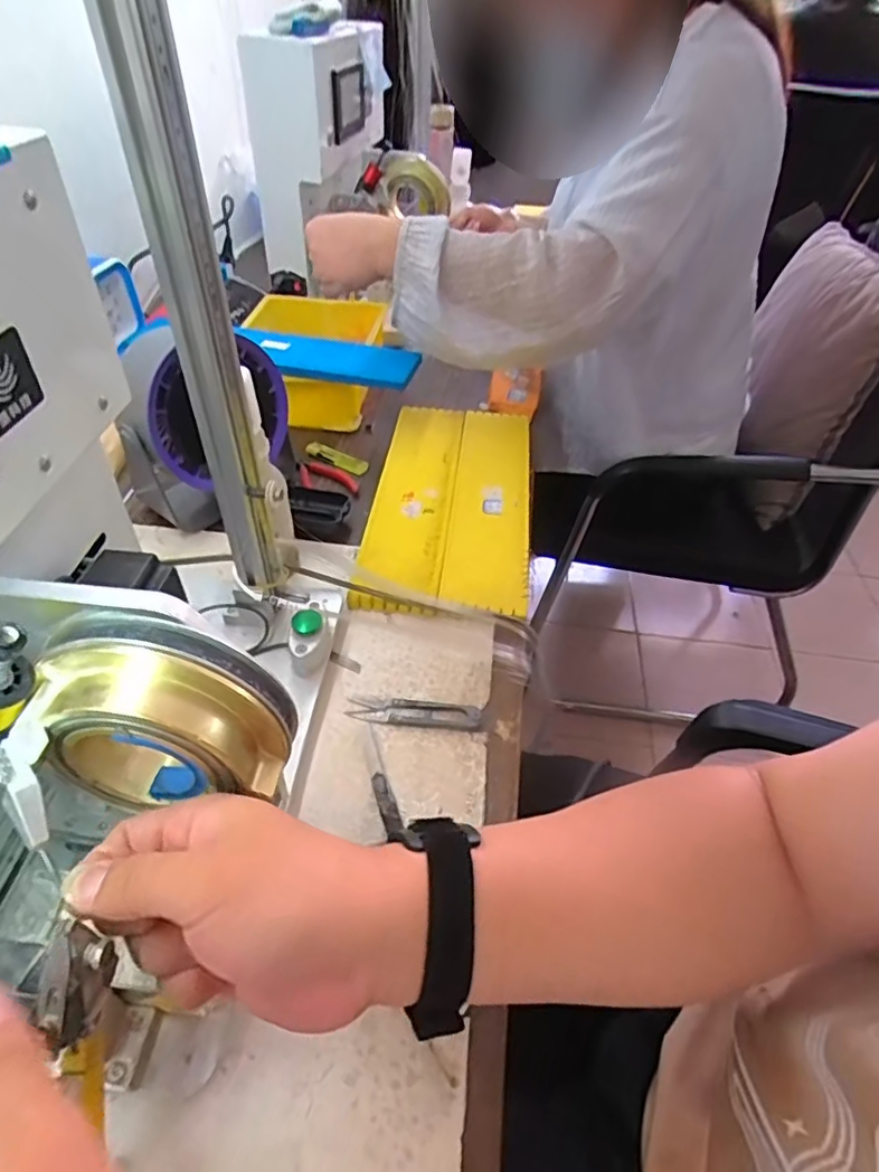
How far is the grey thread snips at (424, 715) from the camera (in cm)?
48.6
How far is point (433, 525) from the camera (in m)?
0.655
